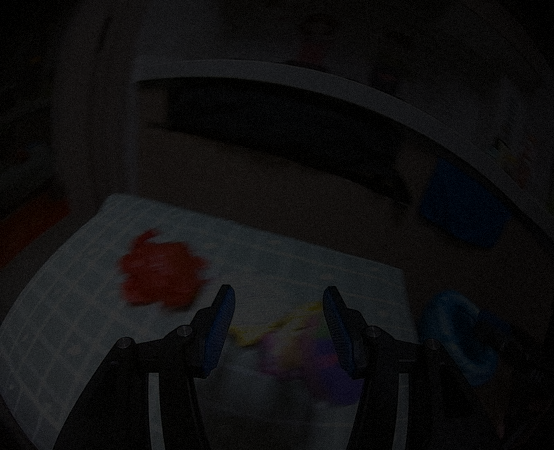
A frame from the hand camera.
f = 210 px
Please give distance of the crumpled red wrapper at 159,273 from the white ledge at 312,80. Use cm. 47.2 cm
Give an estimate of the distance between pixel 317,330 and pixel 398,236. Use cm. My estimate is 45.9 cm.
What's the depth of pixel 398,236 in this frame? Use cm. I'd say 52.4 cm.
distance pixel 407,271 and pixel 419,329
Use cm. Looks like 25.4 cm.
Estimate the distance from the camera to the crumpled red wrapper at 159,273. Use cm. The depth is 20.0 cm.
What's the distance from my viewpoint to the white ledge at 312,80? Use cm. Its depth is about 38.0 cm.
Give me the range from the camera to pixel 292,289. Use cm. About 29.7 cm from the camera.
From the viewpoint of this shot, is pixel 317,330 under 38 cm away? Yes.
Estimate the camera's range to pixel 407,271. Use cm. Its depth is about 56.5 cm.
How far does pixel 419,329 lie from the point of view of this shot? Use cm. Approximately 34.8 cm.
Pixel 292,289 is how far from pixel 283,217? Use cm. roughly 33.5 cm
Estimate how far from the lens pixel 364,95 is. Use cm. That's 36.4 cm.
